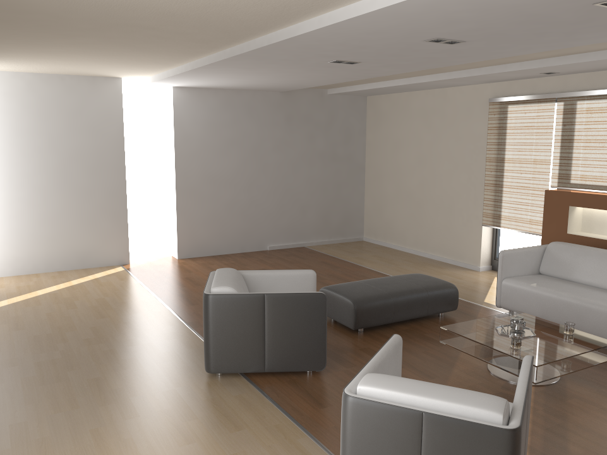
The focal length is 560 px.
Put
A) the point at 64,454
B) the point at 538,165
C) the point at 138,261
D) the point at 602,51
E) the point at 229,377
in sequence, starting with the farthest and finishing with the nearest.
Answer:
the point at 138,261
the point at 538,165
the point at 602,51
the point at 229,377
the point at 64,454

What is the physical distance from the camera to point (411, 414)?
2.35 meters

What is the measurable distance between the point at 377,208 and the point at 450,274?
7.83 feet

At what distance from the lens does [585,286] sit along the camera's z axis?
5.50 metres

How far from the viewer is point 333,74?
6.39 meters

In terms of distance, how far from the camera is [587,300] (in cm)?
497

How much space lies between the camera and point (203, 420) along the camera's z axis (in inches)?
140

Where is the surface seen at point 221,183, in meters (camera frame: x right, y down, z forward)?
(-1.25, -0.67, 8.52)

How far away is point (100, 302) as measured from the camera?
20.0 ft

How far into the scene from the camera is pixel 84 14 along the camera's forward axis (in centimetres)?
373

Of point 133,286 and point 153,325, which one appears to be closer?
point 153,325

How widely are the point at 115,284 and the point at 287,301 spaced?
3508mm

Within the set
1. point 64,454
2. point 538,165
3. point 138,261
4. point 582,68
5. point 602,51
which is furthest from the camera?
point 138,261

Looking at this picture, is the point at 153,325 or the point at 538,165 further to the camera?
the point at 538,165

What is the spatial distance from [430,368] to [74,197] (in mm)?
5332

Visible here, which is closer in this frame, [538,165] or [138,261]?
[538,165]

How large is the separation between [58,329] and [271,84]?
4232 millimetres

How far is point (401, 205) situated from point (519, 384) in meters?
6.55

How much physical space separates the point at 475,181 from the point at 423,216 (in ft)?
3.83

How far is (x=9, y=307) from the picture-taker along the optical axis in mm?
5897

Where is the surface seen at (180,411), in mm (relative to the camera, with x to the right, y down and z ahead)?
(-807, 1211, 3678)

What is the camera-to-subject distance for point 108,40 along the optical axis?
15.4 ft

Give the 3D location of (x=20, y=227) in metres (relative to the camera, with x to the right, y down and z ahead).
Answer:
(-3.66, 0.00, 7.22)
